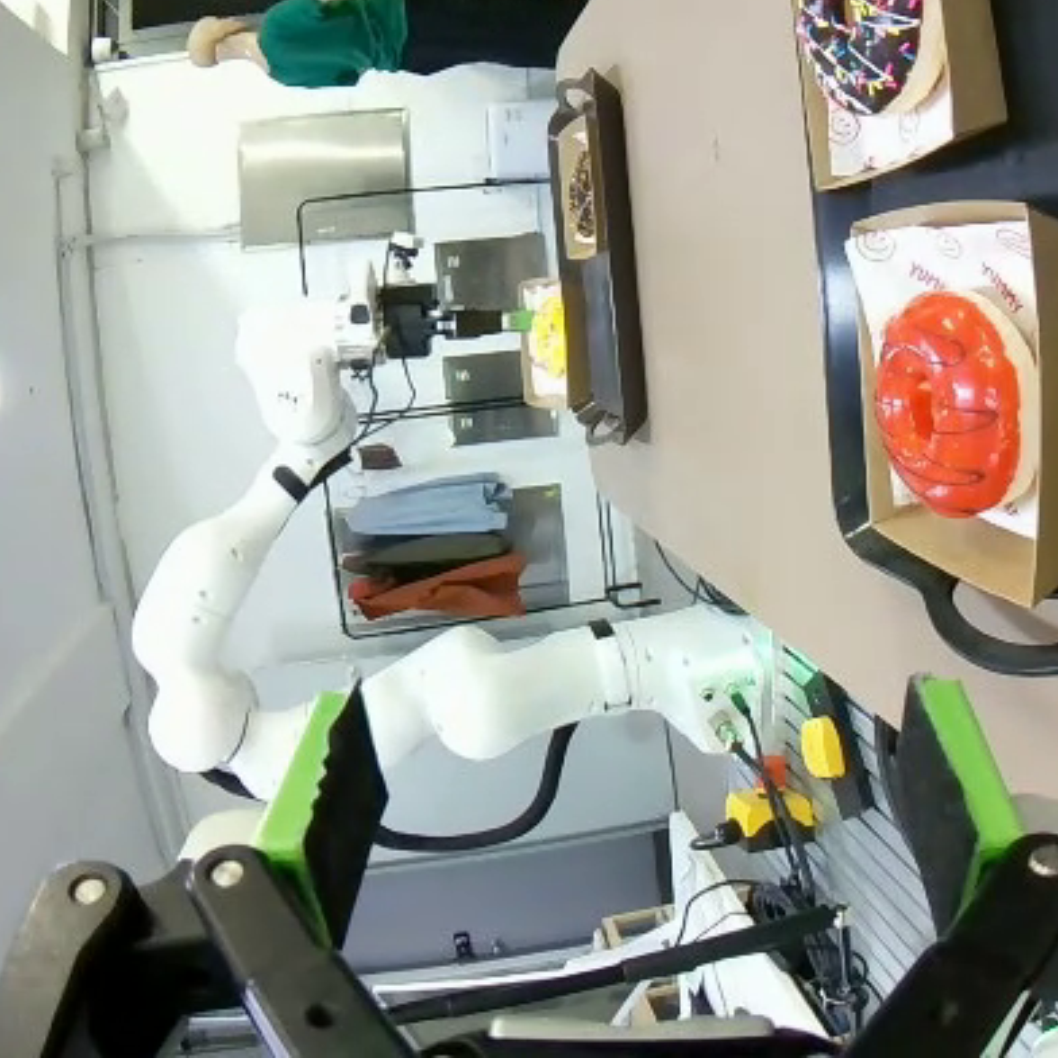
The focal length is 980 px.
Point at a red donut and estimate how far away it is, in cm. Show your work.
Pixel: (956, 376)
Edges: (955, 292), (955, 516)
Apparent span = 516 − 292 = 224 px
Physical span ≈ 8.7 cm
Distance from the camera = focal length × physical span / apparent span = 980 × 8.7 / 224 = 38.1 cm
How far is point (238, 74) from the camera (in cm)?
424.0
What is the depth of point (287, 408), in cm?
109.2
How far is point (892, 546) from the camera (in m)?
0.45
